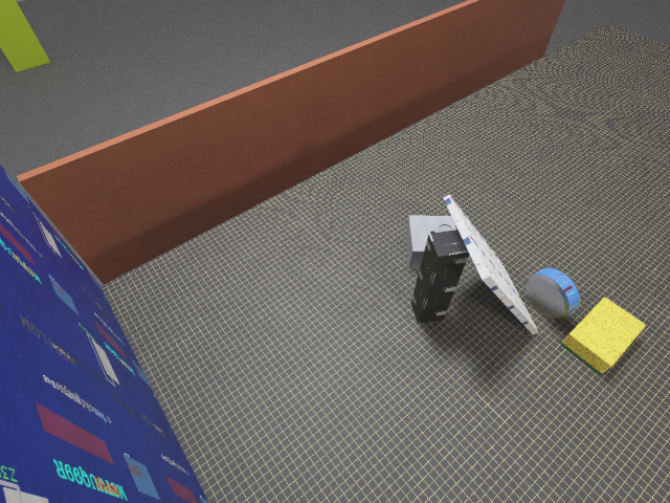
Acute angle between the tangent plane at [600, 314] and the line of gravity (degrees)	90 deg
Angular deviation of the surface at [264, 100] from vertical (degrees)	0 deg
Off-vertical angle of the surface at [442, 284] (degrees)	0 deg
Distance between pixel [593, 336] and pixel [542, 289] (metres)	0.102 m
